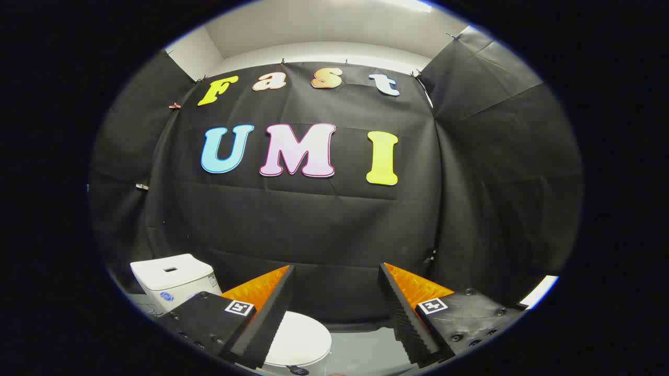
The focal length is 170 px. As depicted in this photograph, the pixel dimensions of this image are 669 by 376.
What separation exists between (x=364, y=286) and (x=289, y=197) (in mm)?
582

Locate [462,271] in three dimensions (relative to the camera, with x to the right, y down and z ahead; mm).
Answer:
(550, 391, 534)

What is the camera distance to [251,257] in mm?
679

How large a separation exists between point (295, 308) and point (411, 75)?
1.902 meters

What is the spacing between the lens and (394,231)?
72.4 centimetres

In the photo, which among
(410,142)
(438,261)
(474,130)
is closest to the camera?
(474,130)

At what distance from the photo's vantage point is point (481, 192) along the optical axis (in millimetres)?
542

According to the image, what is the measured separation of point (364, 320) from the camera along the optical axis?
0.651 meters

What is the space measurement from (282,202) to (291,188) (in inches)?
3.16

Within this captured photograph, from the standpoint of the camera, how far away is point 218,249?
0.672m

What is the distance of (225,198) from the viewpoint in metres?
0.710

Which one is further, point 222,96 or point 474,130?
point 222,96

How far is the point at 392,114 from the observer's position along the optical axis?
2.717 feet

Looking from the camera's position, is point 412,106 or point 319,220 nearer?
point 319,220

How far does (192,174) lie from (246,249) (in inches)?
23.56

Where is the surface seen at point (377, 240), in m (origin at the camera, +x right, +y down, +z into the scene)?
(0.168, 0.230, 0.715)

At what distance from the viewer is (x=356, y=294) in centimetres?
67.2
